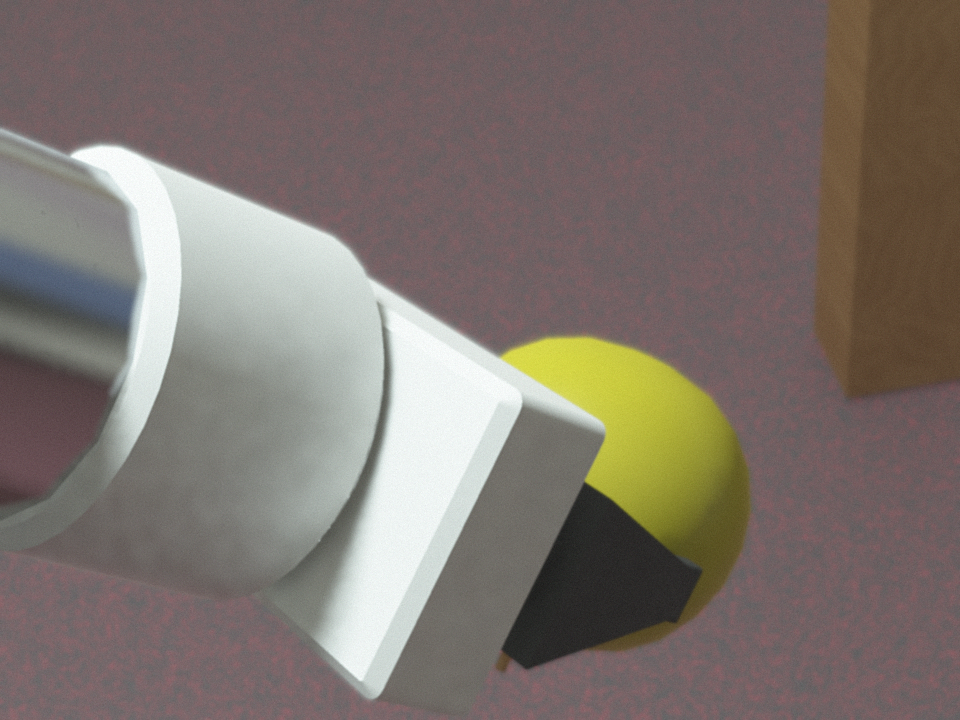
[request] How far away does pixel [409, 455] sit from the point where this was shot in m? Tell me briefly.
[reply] 0.32m.
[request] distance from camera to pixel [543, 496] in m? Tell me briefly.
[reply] 0.32m from the camera.
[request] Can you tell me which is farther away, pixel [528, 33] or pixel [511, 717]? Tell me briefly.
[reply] Pixel [528, 33], I'd say.
